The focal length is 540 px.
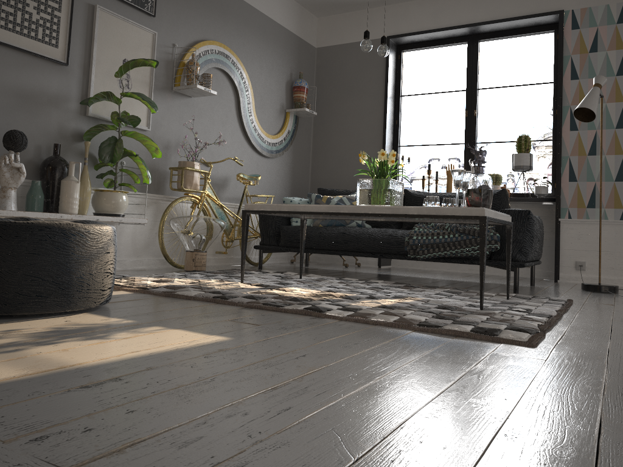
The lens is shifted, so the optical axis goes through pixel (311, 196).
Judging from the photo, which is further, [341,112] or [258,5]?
[341,112]

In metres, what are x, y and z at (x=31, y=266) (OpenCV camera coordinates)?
(-0.97, 0.24, 1.86)

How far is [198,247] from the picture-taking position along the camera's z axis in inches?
161

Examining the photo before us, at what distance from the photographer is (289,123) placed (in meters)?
6.04

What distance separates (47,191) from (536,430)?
126 inches

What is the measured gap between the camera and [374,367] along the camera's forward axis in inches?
55.7

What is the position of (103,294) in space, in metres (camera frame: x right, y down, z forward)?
(-0.82, 0.39, 2.12)

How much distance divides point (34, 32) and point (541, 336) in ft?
11.1

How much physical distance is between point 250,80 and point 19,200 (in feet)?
8.87

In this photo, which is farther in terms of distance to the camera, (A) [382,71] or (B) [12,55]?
(A) [382,71]

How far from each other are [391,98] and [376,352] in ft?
16.0

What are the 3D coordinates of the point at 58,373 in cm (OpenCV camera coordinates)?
(-58, 40, 122)

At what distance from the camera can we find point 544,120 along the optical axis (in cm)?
3421

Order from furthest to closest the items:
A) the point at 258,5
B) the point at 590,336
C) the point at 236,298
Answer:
1. the point at 258,5
2. the point at 236,298
3. the point at 590,336

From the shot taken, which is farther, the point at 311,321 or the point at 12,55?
the point at 12,55

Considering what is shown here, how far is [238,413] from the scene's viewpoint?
3.32ft

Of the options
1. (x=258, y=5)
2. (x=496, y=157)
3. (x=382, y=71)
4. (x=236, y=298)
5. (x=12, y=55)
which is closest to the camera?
(x=236, y=298)

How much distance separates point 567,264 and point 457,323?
137 inches

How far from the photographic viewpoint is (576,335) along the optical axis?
2.08 metres

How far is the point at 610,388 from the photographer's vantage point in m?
1.33

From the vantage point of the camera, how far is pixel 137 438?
0.87 metres

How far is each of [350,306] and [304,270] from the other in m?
2.57

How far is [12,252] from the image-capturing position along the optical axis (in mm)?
1833
